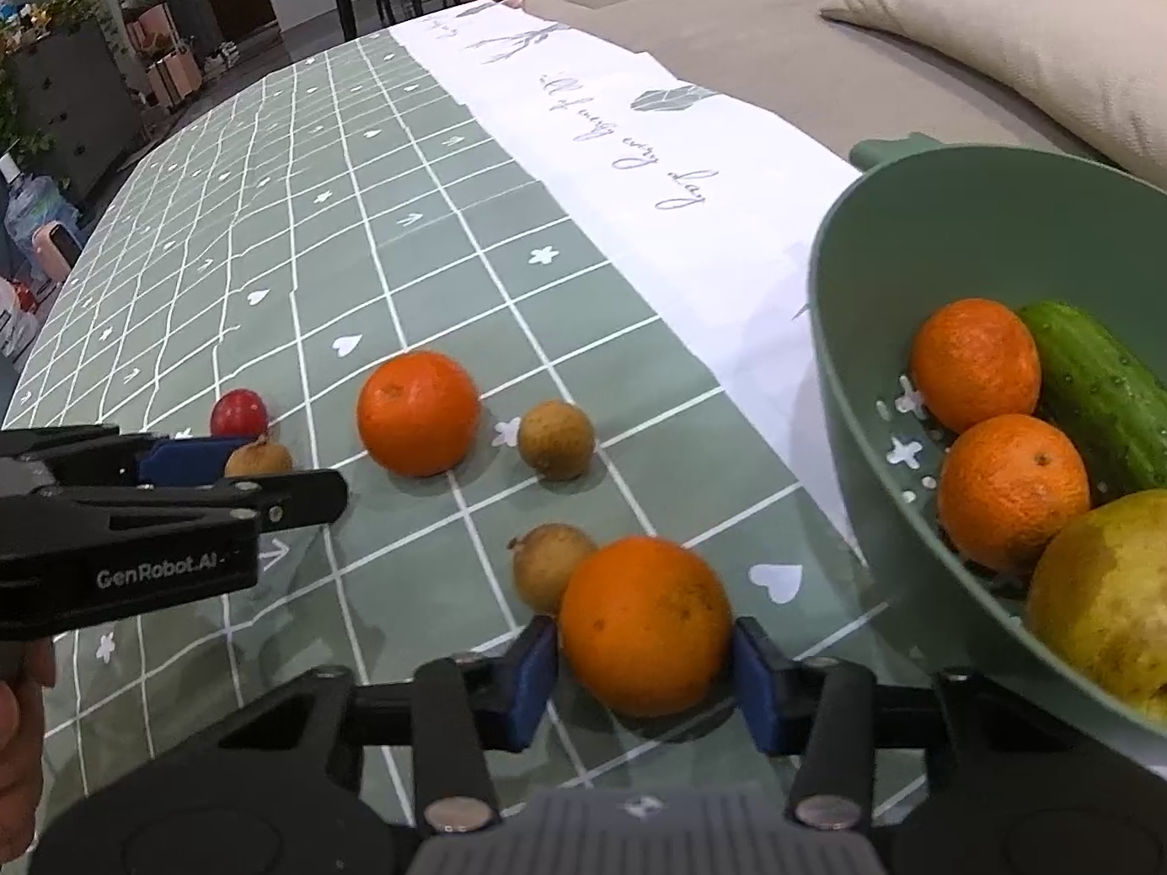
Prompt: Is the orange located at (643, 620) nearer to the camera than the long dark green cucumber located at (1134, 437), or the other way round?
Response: The orange, I think.

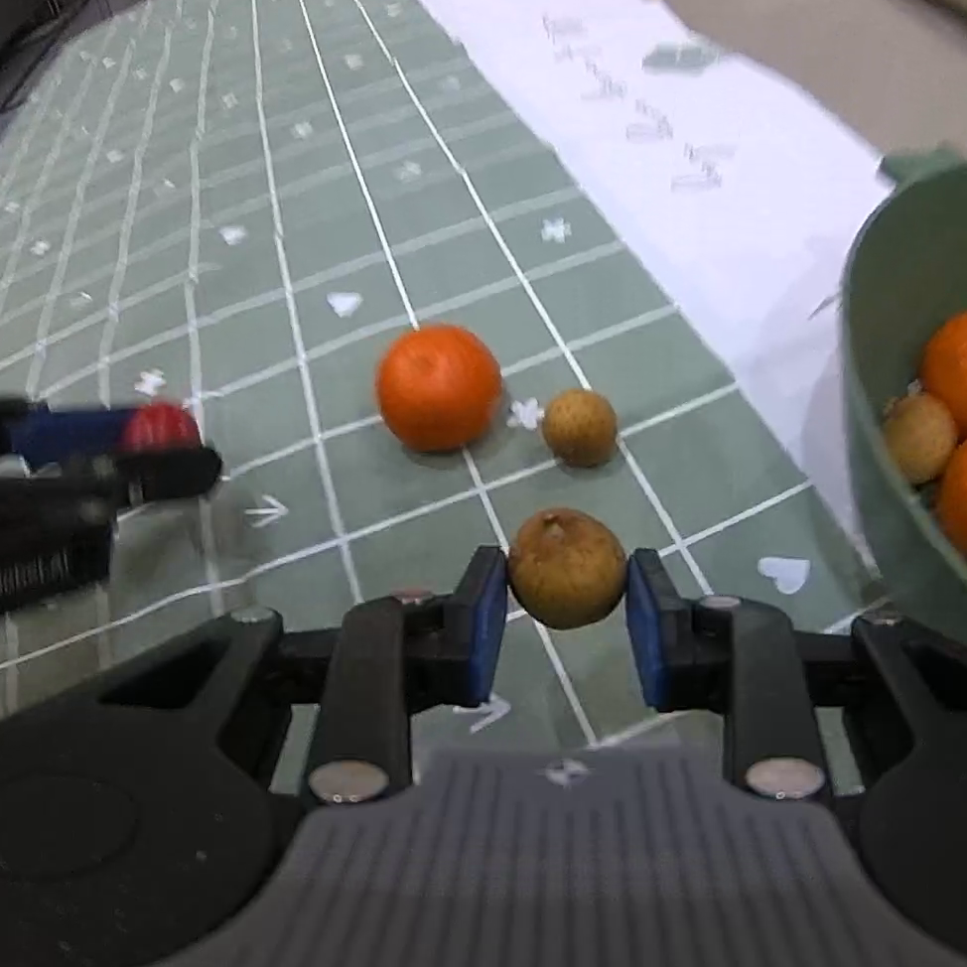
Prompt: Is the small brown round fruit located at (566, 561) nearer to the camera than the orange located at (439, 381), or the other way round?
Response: The small brown round fruit, I think.

